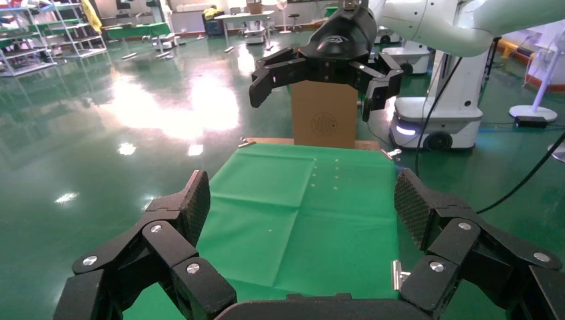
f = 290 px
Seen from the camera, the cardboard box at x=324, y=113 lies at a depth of 1.89 m.
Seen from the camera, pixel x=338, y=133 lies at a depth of 1.96 m.
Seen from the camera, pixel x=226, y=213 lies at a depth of 0.83 m.
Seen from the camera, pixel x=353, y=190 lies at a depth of 0.91 m.
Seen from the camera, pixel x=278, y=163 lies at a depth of 1.06 m.
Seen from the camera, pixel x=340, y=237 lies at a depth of 0.74 m.
